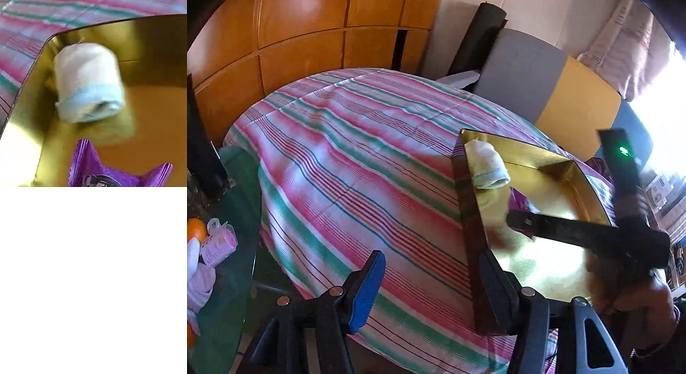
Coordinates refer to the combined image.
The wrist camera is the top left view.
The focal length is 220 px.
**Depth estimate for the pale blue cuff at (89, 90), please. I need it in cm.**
17.2 centimetres

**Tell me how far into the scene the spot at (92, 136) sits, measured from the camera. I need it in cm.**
18.5 centimetres

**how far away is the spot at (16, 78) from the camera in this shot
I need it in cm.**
28.8 centimetres

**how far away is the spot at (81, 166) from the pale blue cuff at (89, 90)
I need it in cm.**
7.0 centimetres

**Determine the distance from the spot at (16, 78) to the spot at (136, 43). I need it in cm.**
17.0 centimetres

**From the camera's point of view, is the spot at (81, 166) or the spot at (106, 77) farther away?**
The spot at (106, 77)

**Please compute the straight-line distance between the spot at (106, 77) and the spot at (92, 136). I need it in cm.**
5.2 centimetres

